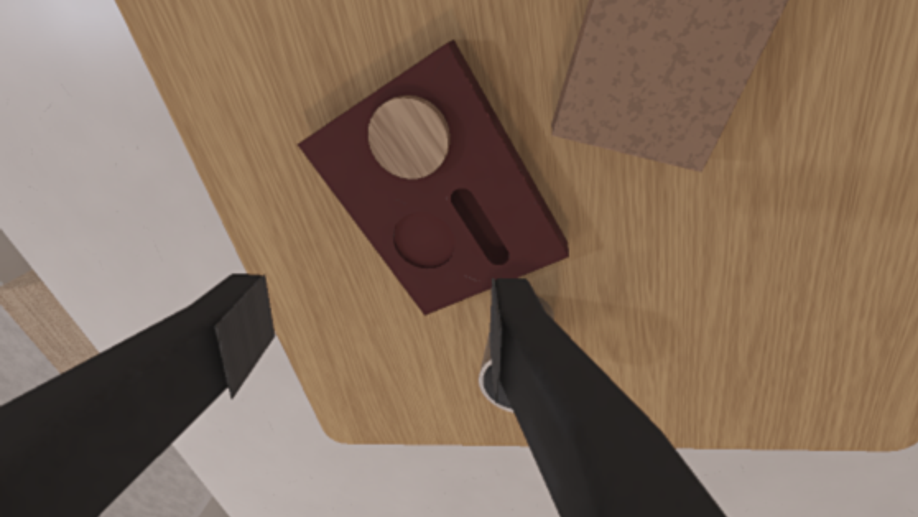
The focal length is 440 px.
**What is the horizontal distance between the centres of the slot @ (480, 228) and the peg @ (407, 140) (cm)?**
6 centimeters.

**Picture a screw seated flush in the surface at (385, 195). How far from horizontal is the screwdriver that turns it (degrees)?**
90 degrees.

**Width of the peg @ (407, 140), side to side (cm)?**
4 centimeters.

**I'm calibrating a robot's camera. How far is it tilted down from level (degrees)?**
57 degrees.

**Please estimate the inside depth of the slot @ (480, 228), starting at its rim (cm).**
1 centimeter.

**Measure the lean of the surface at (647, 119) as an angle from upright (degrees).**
90 degrees.

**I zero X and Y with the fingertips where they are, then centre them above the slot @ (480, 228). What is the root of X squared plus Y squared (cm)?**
3 centimeters.

